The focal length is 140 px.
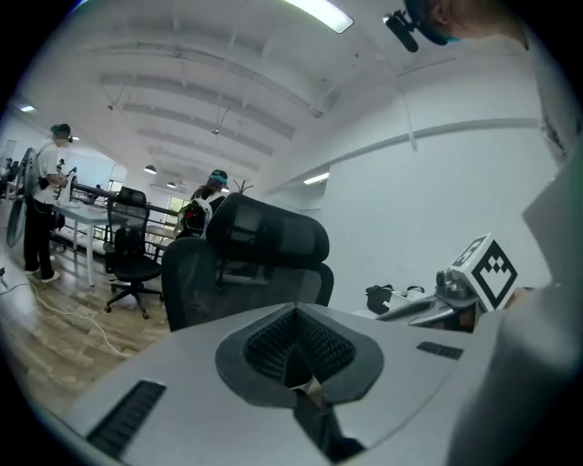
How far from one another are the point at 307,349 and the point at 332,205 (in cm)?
157.9

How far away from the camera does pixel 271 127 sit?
9.790ft

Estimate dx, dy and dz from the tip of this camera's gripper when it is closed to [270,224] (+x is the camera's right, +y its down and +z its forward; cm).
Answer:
(-7.8, -8.1, 26.8)

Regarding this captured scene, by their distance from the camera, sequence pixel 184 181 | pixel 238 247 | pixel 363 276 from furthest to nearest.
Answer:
pixel 184 181
pixel 363 276
pixel 238 247

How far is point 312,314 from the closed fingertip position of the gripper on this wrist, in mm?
22

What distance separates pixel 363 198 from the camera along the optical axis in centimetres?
120.4

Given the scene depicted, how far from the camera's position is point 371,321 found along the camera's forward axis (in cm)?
6.9

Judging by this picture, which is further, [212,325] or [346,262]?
[346,262]

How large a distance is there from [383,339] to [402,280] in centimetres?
103.4

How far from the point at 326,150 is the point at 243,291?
209.4cm

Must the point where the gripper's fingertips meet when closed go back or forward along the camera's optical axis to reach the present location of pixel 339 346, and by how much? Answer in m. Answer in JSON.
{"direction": "back", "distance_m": 0.050}

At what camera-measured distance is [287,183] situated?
287.6 cm

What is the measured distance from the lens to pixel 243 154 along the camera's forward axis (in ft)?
14.927

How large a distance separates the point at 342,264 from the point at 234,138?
469.1cm

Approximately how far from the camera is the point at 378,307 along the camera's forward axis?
71.0cm

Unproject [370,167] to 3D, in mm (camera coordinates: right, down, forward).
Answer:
(749, -673, 1203)

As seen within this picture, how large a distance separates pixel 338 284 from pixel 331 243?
1.395 feet

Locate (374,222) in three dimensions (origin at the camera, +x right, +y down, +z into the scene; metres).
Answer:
(0.667, -0.098, 1.064)

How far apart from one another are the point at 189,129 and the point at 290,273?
575.4 cm

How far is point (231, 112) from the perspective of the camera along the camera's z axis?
2.625 meters

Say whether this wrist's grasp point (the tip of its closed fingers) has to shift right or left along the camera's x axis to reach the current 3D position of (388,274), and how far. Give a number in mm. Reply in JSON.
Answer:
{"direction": "right", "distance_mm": 667}

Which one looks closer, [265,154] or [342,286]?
[342,286]

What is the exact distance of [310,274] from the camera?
18.86 inches

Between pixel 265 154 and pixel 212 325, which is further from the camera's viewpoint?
pixel 265 154

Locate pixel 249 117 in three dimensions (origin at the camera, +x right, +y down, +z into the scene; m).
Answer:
(-1.125, -2.847, 2.689)

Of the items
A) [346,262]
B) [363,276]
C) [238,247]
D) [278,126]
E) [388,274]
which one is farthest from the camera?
[278,126]

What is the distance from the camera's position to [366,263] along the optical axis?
1.040m
